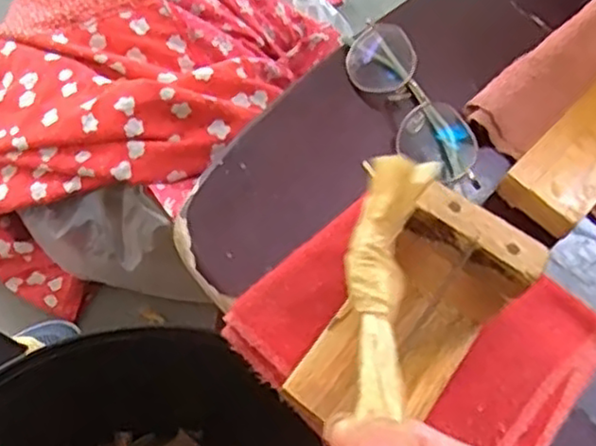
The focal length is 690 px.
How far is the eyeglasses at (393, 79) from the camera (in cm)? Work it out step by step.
Opposite edges: (364, 26), (477, 190)
True size ≈ 12.7 cm
Size in the image = √((477 − 364)² + (190 − 26)²) = 199 px
Depth = focal length × true size ÷ size in the image = 690 × 12.7 ÷ 199 = 44.0 cm
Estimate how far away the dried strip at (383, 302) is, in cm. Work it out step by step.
Opposite edges: (400, 155), (361, 420)
True size ≈ 8.6 cm
Size in the image = √((400 − 361)² + (420 − 155)²) = 268 px
Depth = focal length × true size ÷ size in the image = 690 × 8.6 ÷ 268 = 22.1 cm
